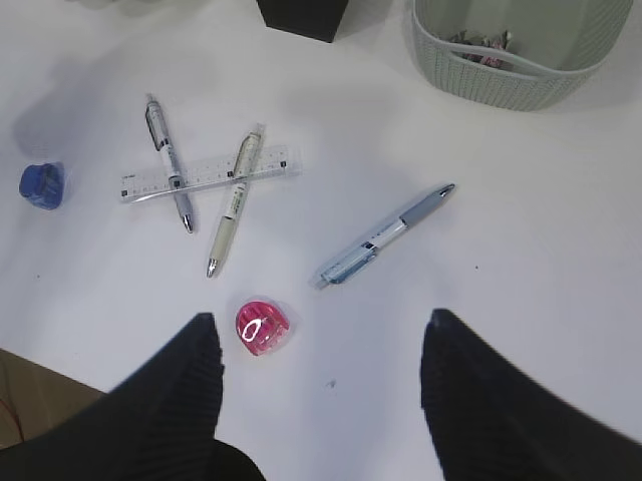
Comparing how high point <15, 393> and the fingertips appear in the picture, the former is lower.
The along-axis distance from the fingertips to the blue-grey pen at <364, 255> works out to 26.4 centimeters.
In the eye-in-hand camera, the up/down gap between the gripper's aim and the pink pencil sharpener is 17.1 centimeters down.
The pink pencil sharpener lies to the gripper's left.
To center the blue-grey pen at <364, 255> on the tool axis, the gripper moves 4.4 centimeters right and 12.4 centimeters down.
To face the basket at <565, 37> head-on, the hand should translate 22.9 centimeters right and 3.9 centimeters up.
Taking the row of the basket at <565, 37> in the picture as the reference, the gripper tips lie below it.
